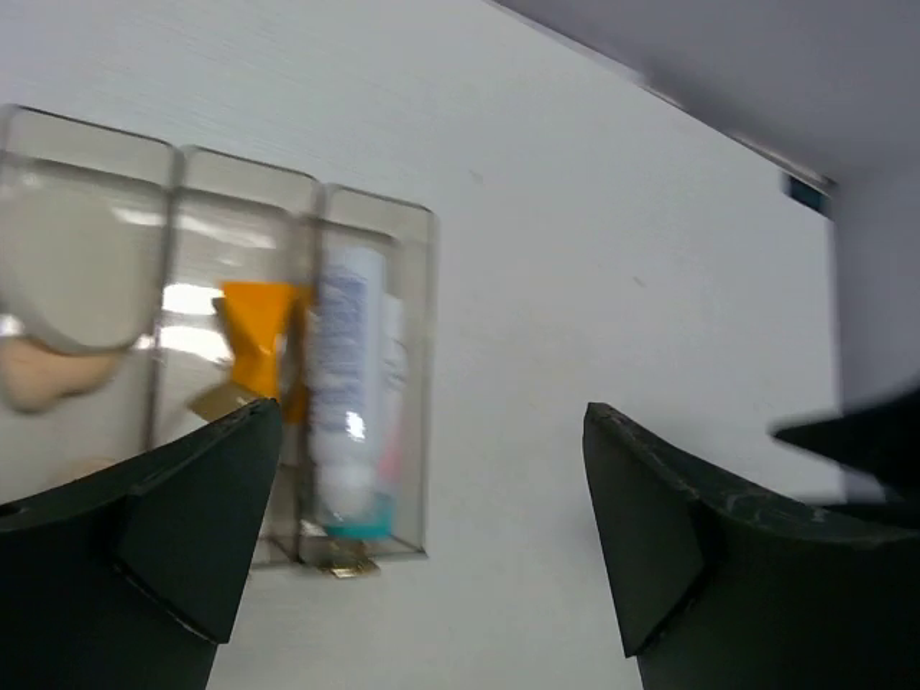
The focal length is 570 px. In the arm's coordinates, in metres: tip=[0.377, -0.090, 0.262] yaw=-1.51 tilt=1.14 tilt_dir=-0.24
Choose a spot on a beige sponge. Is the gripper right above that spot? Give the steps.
Beige sponge: at (36, 374)
Where the gripper would land: (235, 432)
Offset right in the image ≈ -0.105 m
Offset up in the image ≈ 0.026 m
Image right, in the arm's axes = (cos(yaw), sin(yaw)) = (cos(-1.51), sin(-1.51)) = (0.061, -0.998)
Image up, in the arm's axes = (-sin(yaw), cos(yaw)) = (0.998, 0.061)
Move = offset right * image right + offset up * image up = -0.105 * (0.061, -0.998) + 0.026 * (0.998, 0.061) = (0.020, 0.106) m
Goal = tip + move = (0.377, -0.090) + (0.020, 0.106) = (0.397, 0.016) m
Distance to move = sqrt(0.020^2 + 0.106^2) = 0.108 m
Lined up (within 0.02 m)? 0.108 >= 0.02, so no
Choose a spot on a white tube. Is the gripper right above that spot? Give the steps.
White tube: at (347, 424)
Where the gripper would land: (235, 432)
Offset right in the image ≈ 0.043 m
Offset up in the image ≈ 0.003 m
Image right, in the arm's axes = (cos(yaw), sin(yaw)) = (cos(-1.51), sin(-1.51)) = (0.061, -0.998)
Image up, in the arm's axes = (-sin(yaw), cos(yaw)) = (0.998, 0.061)
Move = offset right * image right + offset up * image up = 0.043 * (0.061, -0.998) + 0.003 * (0.998, 0.061) = (0.006, -0.043) m
Goal = tip + move = (0.377, -0.090) + (0.006, -0.043) = (0.383, -0.133) m
Distance to move = sqrt(0.006^2 + (-0.043)^2) = 0.043 m
Lined up (within 0.02 m)? 0.043 >= 0.02, so no
